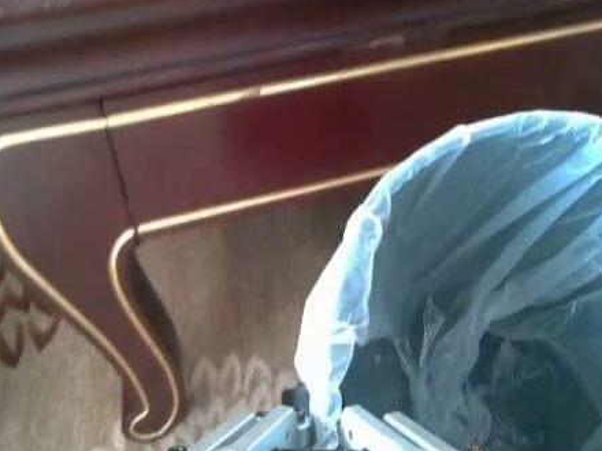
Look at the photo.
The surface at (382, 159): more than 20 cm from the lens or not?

yep

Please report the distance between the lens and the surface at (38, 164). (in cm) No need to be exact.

roughly 37 cm

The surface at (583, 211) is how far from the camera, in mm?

roughly 266 mm

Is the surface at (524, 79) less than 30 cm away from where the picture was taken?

nope

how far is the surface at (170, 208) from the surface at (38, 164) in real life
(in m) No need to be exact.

roughly 0.12 m

